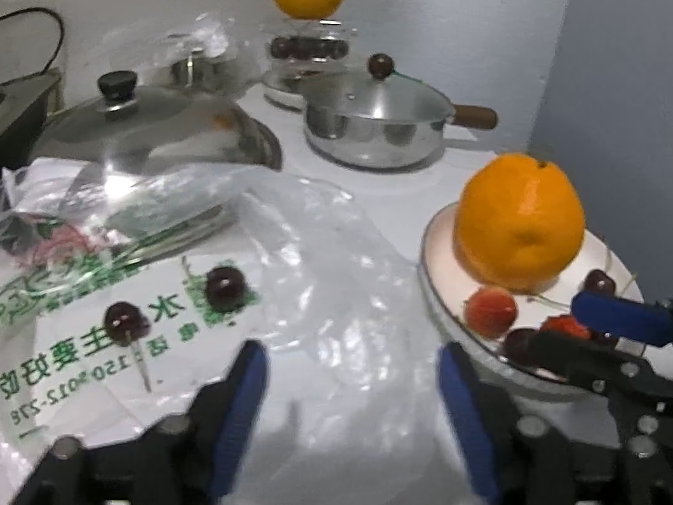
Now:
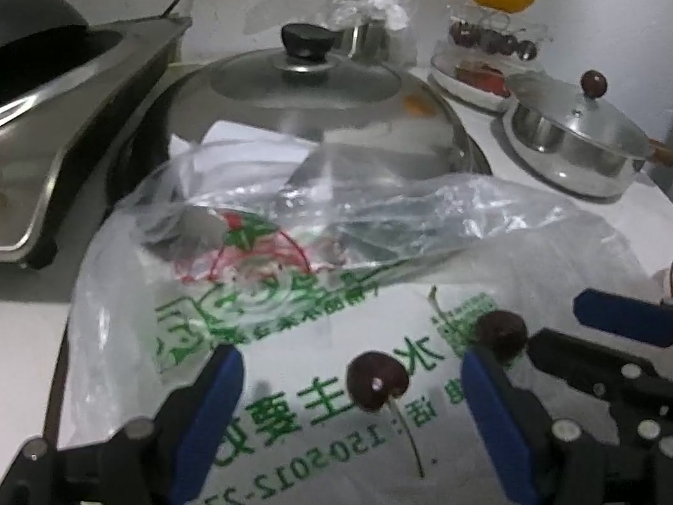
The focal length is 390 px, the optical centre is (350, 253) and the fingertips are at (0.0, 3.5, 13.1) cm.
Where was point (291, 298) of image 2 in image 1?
[81, 272]
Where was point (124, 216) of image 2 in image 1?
out of view
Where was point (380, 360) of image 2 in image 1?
[122, 307]
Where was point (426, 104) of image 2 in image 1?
[225, 117]
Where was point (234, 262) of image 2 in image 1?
[49, 250]
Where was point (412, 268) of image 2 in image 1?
[176, 245]
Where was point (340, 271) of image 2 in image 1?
[111, 250]
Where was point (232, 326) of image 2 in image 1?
[43, 293]
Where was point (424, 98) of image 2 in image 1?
[225, 113]
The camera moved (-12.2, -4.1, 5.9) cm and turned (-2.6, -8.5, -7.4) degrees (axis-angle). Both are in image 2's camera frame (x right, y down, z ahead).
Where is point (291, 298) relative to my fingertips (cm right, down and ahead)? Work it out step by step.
Match in image 1: (81, 272)
Lens distortion: too large to triangulate
Depth by eye ~ 19.5 cm
Right of the camera = (x - centre x) * depth / focal length = (291 - 350) * 19.5 / 390 = -3.0 cm
Down from the camera = (y - centre y) * depth / focal length = (298 - 253) * 19.5 / 390 = 2.2 cm
Offset = (right, down, depth) - fingertips = (-3.0, 2.2, 19.5) - (0.0, 3.5, 13.1) = (-3.0, -1.3, 6.4) cm
Would closing now pinch that exact spot? no
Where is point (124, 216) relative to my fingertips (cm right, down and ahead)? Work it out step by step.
Match in image 1: out of view, so can't triangulate
Depth by eye ~ 12.2 cm
Right of the camera ~ -8.1 cm
Down from the camera ~ -1.3 cm
Offset = (right, down, depth) - fingertips = (-8.1, -1.3, 12.2) - (0.0, 3.5, 13.1) = (-8.1, -4.8, -0.9) cm
Would closing now pinch that exact spot? no
